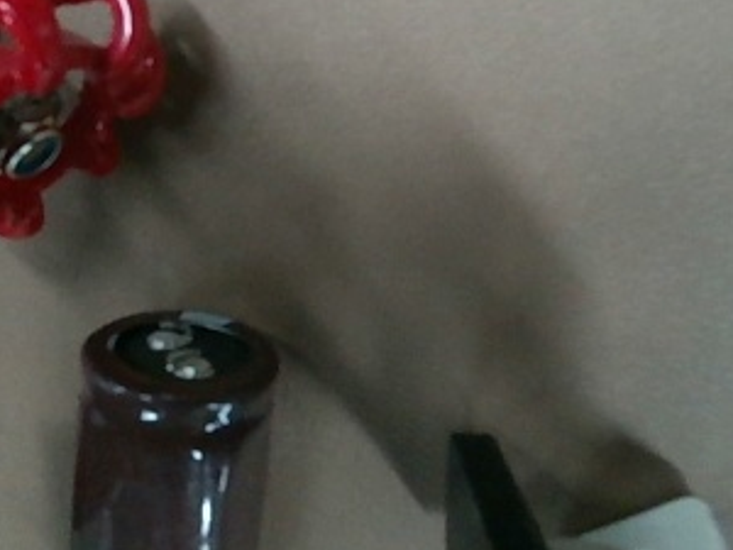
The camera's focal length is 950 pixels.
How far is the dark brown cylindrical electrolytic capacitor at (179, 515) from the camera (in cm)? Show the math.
Physical span ≈ 2.7 cm
Edges: (75, 509), (258, 521)
Span in pixels = √((258 − 75)² + (521 − 509)²) = 183 px
Depth = focal length × physical span / span in pixels = 950 × 2.7 / 183 = 14.0 cm
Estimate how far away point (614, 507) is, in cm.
14.9
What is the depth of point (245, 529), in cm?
14.2
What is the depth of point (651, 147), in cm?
13.7
